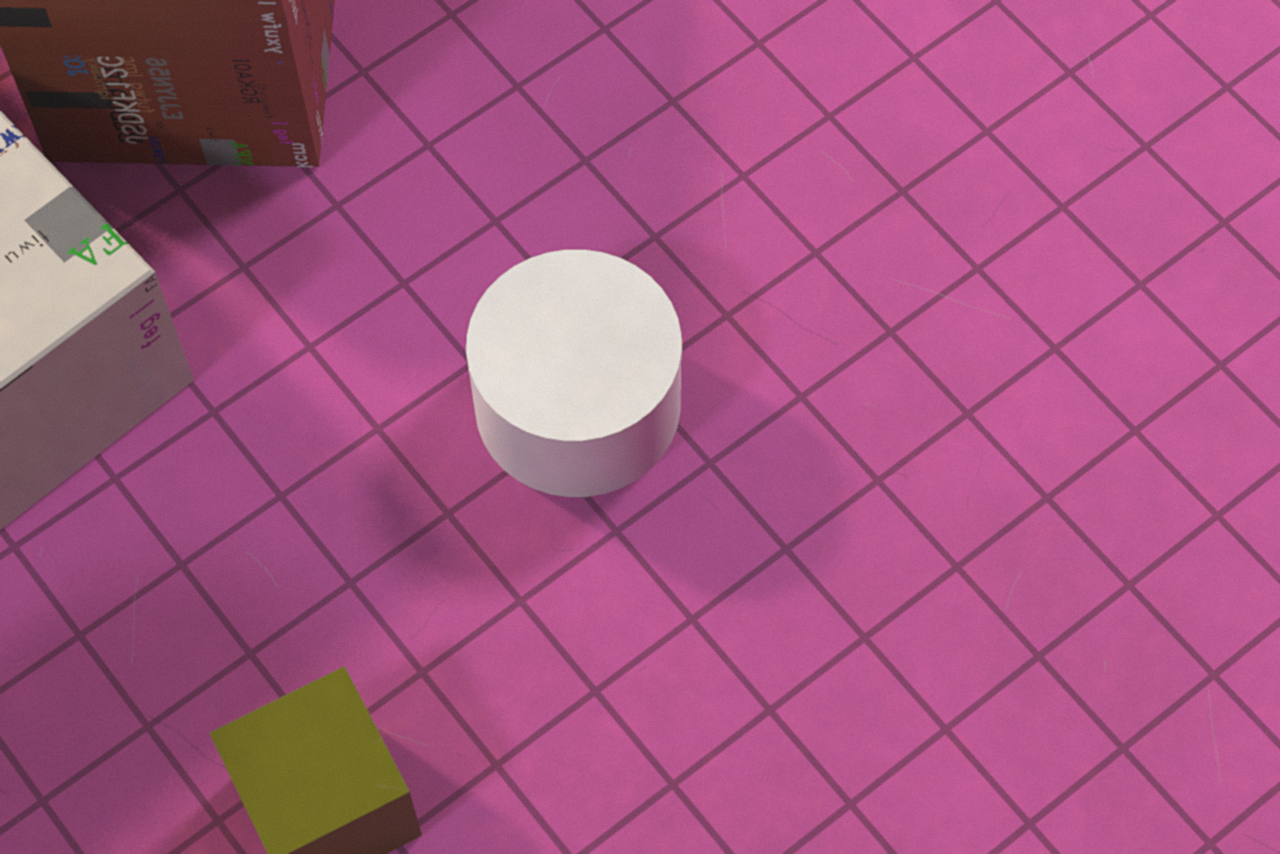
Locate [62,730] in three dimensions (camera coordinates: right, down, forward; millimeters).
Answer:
(-123, 65, 551)

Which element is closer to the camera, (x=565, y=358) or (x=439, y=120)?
(x=565, y=358)

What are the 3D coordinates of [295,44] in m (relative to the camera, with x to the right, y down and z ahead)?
(-0.076, -0.084, 0.570)

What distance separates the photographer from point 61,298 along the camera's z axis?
537mm

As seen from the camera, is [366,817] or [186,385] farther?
[186,385]

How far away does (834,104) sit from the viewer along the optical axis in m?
0.617

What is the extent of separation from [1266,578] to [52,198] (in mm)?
274

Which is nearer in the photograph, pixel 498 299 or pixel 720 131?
pixel 498 299

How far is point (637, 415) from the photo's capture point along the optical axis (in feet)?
1.803

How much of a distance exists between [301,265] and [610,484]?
0.303ft

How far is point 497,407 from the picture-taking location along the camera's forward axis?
551mm

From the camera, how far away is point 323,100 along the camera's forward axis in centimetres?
61.5

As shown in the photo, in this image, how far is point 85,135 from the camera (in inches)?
23.62

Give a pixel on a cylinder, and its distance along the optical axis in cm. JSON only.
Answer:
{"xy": [575, 372], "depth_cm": 55.4}

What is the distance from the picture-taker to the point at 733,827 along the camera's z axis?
0.541 m

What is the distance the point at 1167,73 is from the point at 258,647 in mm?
255

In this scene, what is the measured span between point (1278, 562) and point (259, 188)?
0.248 meters

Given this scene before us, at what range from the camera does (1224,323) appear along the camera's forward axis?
1.940ft
